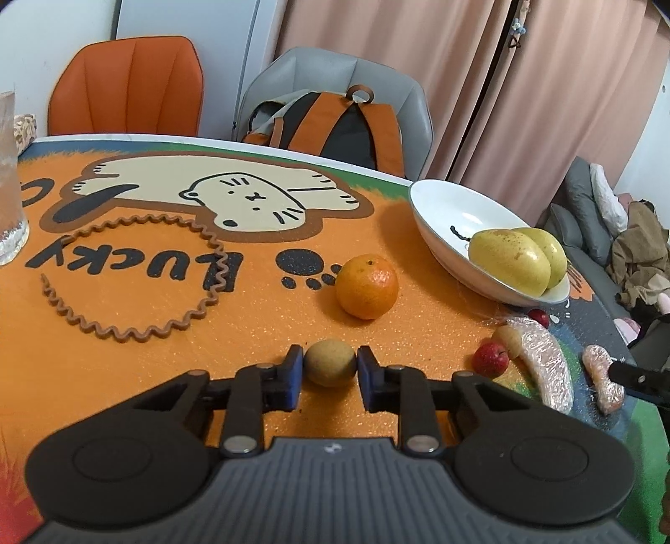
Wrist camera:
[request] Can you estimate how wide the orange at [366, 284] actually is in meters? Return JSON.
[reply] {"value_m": 0.04}
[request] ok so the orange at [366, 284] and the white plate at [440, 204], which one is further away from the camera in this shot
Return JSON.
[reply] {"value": "white plate"}
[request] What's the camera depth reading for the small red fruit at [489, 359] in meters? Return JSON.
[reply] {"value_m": 0.18}
